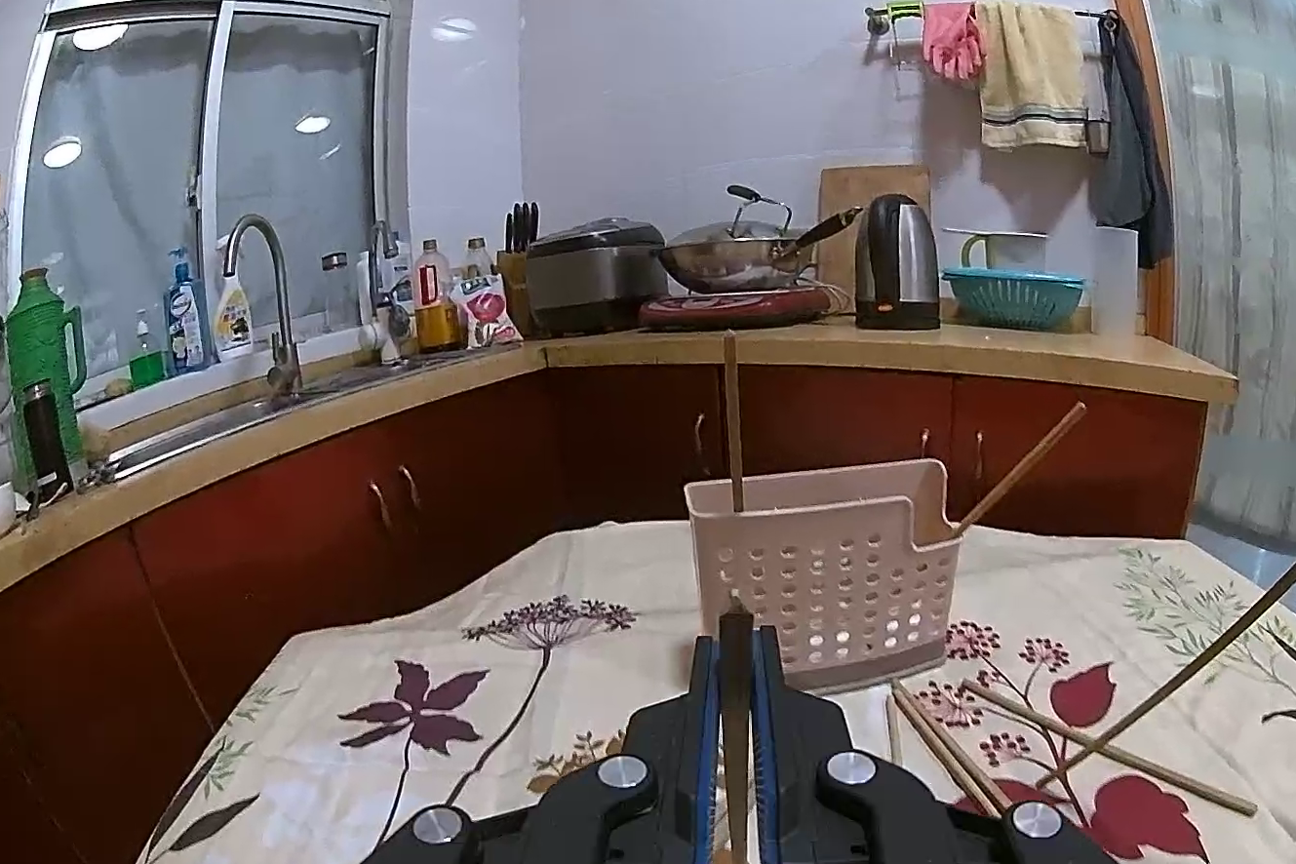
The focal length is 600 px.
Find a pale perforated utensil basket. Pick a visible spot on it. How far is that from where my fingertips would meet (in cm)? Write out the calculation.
Where the fingertips would meet: pixel (730, 660), depth ≈ 13.1 cm
Pale perforated utensil basket: pixel (839, 558), depth ≈ 37.1 cm
Ahead = object depth - fingertip depth = 37.1 - 13.1 = 24.0 cm
Right of the fingertips ≈ 6.8 cm
Down from the fingertips ≈ -0.1 cm
Total distance = √(ahead² + right² + down²) = √(24.0² + 6.8² + (-0.1)²) = 24.9 cm
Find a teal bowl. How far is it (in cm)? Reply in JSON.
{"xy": [997, 298], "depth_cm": 94.6}
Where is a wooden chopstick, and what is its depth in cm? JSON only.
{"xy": [1023, 712], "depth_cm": 36.2}
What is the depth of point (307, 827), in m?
0.271
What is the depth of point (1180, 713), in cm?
32.7
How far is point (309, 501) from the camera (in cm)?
64.9
